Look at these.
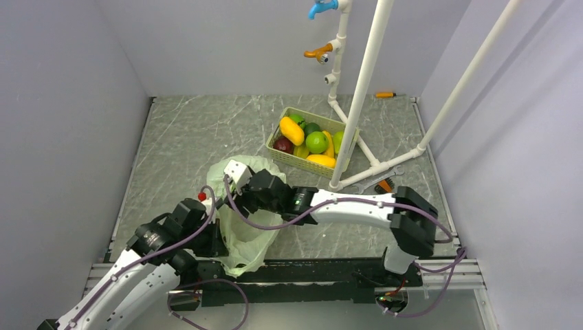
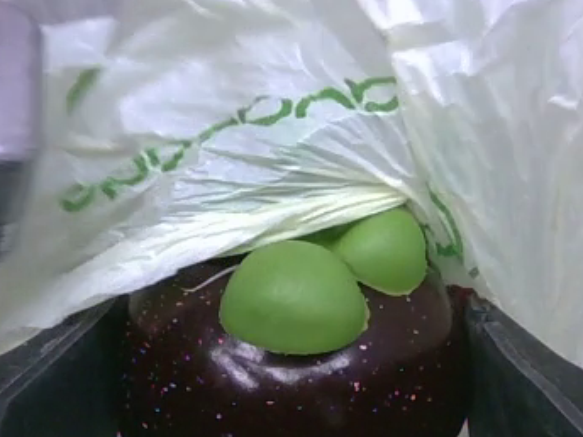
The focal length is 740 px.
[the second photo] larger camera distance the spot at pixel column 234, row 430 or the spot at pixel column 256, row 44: spot at pixel column 256, row 44
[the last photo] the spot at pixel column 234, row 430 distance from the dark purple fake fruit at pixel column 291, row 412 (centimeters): 0.9
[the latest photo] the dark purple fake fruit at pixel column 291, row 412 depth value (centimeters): 11.0
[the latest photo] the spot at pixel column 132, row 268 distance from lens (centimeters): 12.7
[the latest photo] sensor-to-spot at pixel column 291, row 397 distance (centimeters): 11.0
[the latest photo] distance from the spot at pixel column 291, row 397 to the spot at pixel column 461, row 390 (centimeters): 3.3
